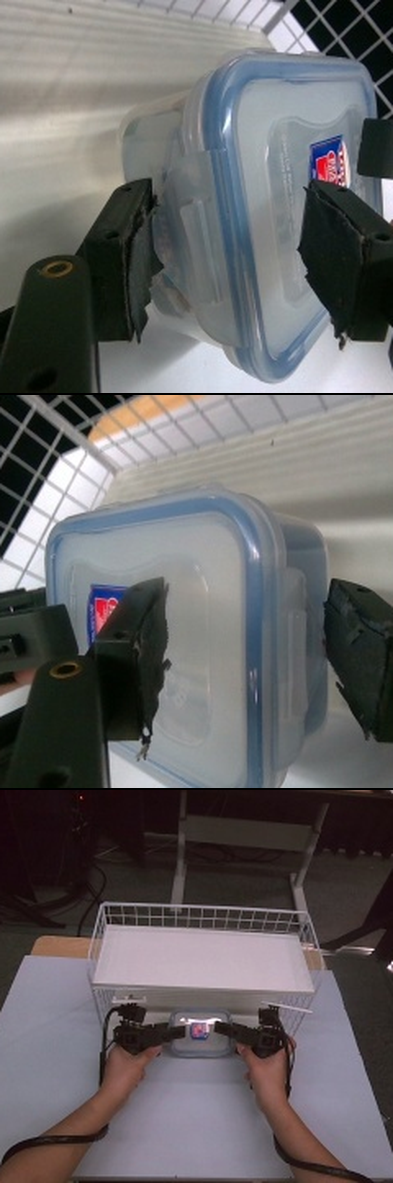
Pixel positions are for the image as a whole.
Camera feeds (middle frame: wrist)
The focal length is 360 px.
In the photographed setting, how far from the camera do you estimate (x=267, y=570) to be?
0.237ft

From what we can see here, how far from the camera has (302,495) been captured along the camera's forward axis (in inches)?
7.09

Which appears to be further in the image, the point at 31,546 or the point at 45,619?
the point at 31,546

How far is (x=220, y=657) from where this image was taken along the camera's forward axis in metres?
0.082

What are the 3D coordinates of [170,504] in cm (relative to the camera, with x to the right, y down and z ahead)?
(-0.7, -2.3, 9.5)

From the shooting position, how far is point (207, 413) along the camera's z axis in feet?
0.865

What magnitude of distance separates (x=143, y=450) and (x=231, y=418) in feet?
0.272

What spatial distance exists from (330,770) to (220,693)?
79 millimetres

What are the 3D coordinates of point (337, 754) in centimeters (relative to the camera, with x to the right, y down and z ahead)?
(5.3, 6.1, 13.1)

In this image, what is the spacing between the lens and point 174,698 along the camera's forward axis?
93 mm

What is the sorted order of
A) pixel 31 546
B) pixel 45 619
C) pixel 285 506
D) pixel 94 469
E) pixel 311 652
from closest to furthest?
pixel 311 652, pixel 45 619, pixel 285 506, pixel 94 469, pixel 31 546

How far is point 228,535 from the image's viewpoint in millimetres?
79

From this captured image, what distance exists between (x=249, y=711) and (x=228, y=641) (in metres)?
0.016

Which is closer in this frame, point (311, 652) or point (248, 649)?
point (248, 649)

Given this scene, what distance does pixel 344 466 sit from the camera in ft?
0.562

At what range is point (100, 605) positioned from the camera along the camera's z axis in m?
0.135

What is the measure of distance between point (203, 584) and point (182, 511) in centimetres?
2.0

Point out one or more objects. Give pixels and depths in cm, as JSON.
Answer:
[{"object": "container", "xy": [217, 559], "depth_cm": 8.2}]
